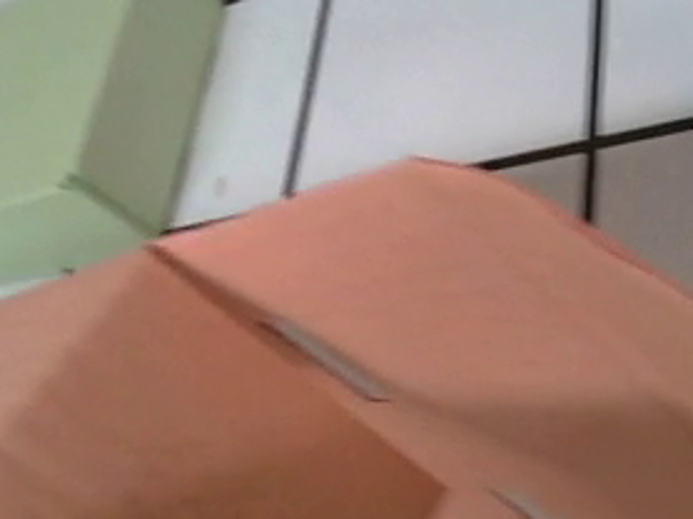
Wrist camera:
Q: the spot at (248, 288) or the spot at (686, 86) nearer to camera
Options: the spot at (248, 288) | the spot at (686, 86)
A: the spot at (248, 288)
Q: What's the depth to the spot at (143, 407)?
Options: 0.108 m | 0.383 m | 0.203 m | 0.720 m
A: 0.108 m
Q: what's the real distance the spot at (686, 86) to the spot at (143, 407)
Options: 0.123 m | 0.182 m | 0.083 m
A: 0.182 m
Q: camera to the spot at (31, 363) distance pls
Options: 0.109 m | 0.026 m | 0.054 m | 0.013 m
A: 0.109 m
Q: Is the spot at (497, 26) less than 0.1 m from the camera?
Options: No | Yes
A: No
Q: What's the as-the-crow-flies distance from the spot at (248, 288) to the spot at (267, 335)?
A: 0.011 m
Q: What's the camera's distance to the spot at (267, 335)?
Options: 0.121 m | 0.077 m | 0.188 m | 0.292 m
A: 0.121 m
